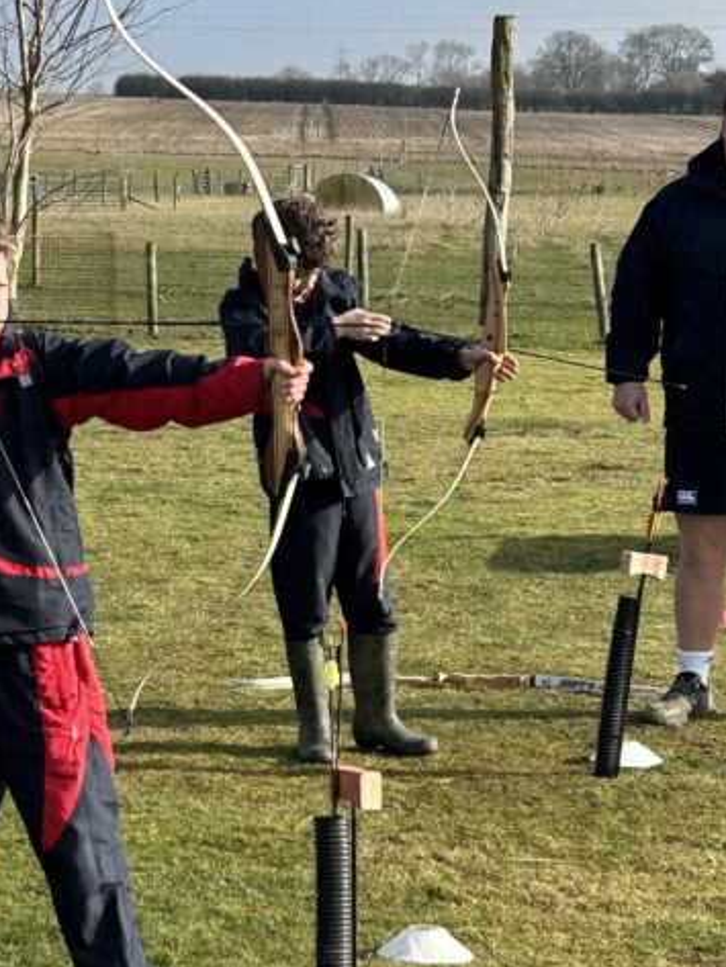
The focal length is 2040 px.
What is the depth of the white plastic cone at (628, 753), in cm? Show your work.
Endpoints: (593, 771), (661, 759)
Real size ~ 24.3 cm
Apparent size = sqrt((661 - 593)**2 + (771 - 759)**2) = 69 px
Depth = focal length * real size / apparent size = 2040 * 24.3 / 69 = 718.4 cm
